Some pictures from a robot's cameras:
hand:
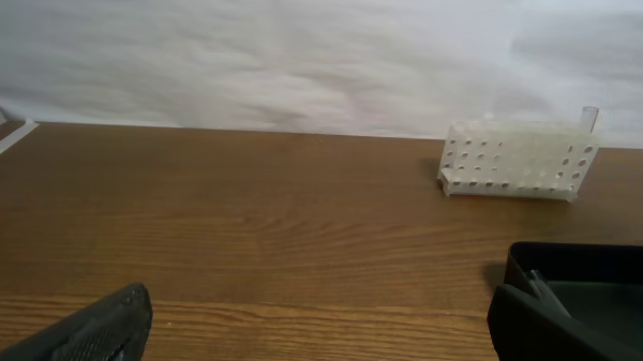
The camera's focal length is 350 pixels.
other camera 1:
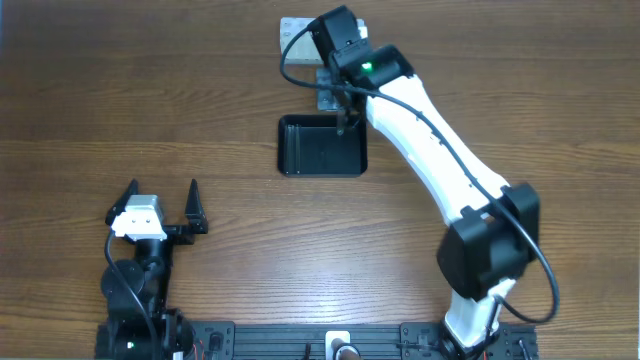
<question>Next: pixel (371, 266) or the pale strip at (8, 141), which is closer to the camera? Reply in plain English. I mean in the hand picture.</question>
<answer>Pixel (371, 266) is in front.</answer>
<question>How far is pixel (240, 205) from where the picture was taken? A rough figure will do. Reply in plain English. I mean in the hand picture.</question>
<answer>Maybe 433mm.</answer>
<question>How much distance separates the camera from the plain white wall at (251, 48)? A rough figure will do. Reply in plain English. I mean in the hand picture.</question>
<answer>It's roughly 562mm from the lens.</answer>
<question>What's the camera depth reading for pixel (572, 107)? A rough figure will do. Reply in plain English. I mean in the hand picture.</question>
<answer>Estimated at 601mm.</answer>
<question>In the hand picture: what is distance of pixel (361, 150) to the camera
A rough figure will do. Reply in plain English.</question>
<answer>I'd estimate 579mm.</answer>
